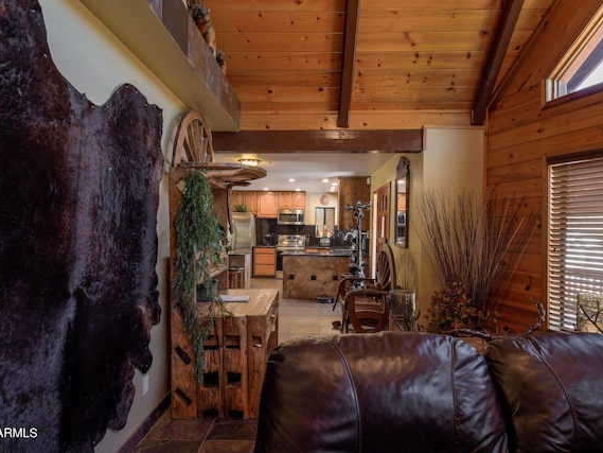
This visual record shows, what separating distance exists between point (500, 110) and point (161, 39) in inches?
110

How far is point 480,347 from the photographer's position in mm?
2288

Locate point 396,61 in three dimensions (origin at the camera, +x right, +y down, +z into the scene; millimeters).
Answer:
(817, -1418, 2813)

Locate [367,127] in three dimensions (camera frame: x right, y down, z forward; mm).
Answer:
(648, -973, 3238)

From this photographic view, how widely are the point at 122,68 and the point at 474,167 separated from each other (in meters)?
3.02

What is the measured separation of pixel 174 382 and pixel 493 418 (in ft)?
6.33

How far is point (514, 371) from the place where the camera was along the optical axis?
111 centimetres

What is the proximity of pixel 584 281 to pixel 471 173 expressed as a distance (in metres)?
1.31

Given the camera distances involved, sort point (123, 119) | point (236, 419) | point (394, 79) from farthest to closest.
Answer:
1. point (394, 79)
2. point (236, 419)
3. point (123, 119)

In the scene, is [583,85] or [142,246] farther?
[583,85]

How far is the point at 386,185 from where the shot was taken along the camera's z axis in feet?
16.6

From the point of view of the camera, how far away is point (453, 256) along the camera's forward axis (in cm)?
286

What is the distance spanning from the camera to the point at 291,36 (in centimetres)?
262

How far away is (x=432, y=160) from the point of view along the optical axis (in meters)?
3.22

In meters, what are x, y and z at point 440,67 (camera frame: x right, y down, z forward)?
(1.20, -1.38, 2.85)

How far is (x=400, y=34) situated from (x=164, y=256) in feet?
8.20

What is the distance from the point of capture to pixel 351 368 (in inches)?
40.9

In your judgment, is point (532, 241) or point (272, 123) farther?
point (272, 123)

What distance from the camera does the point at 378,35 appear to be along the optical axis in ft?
8.67

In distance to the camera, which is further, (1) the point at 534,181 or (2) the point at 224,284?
(2) the point at 224,284

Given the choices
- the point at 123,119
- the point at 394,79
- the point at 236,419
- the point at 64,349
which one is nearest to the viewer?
the point at 64,349

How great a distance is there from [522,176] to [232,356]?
8.81ft

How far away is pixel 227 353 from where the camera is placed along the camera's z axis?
2234 mm
